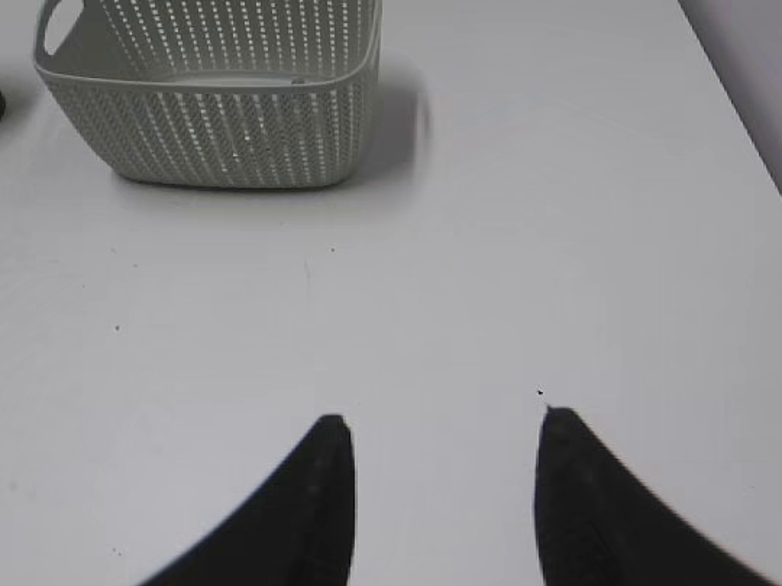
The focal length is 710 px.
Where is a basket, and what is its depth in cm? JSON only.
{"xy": [209, 87], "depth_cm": 40.1}
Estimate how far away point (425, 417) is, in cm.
37.7
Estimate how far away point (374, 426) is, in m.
0.374
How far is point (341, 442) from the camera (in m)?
0.105
